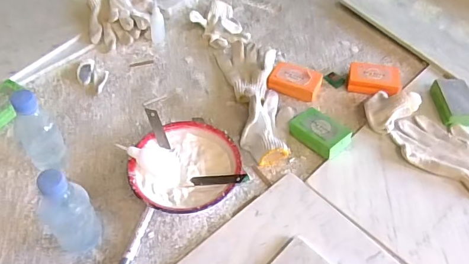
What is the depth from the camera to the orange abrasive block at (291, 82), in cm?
81.3
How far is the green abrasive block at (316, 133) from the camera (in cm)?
72.9
